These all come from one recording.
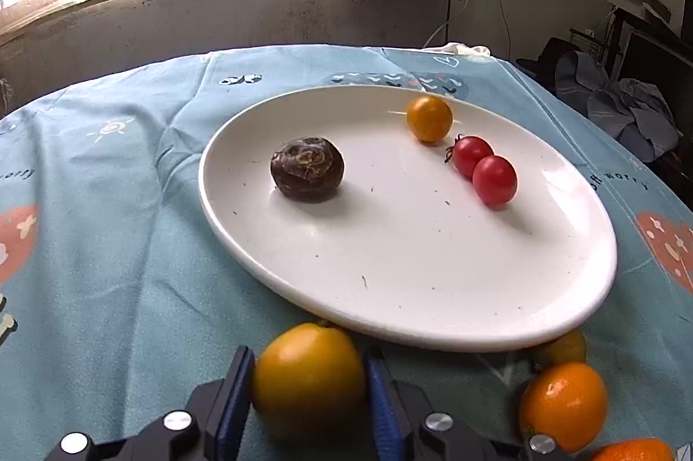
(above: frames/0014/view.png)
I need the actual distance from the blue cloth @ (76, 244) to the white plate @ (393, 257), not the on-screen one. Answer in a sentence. The estimated distance from the white plate @ (393, 257) to the blue cloth @ (76, 244) is 0.176 metres.
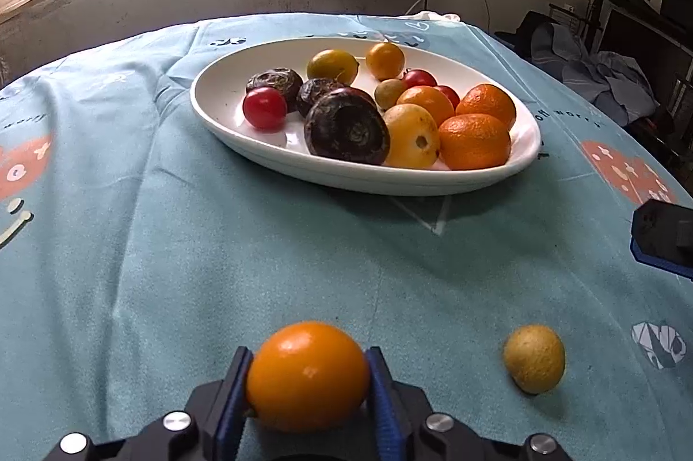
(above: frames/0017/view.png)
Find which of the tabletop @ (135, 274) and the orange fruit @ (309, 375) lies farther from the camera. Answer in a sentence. In terms of distance to the camera, between the tabletop @ (135, 274) and the orange fruit @ (309, 375) the larger belongs to the tabletop.
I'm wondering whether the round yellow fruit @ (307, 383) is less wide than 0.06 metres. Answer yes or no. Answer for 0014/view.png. yes
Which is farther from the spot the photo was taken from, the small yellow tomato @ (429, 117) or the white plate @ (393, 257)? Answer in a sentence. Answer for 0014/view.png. Comparing the small yellow tomato @ (429, 117) with the white plate @ (393, 257), the object at greater depth is the small yellow tomato.
